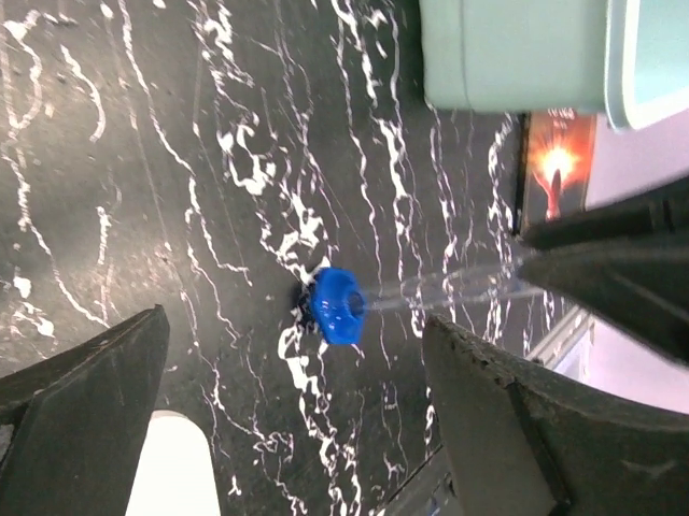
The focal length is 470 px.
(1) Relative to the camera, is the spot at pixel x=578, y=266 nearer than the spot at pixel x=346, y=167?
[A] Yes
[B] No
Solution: A
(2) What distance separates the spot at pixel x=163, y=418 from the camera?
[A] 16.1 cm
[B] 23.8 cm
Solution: B
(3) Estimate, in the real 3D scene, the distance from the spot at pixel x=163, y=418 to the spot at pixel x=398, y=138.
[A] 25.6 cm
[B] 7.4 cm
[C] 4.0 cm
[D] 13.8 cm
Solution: A
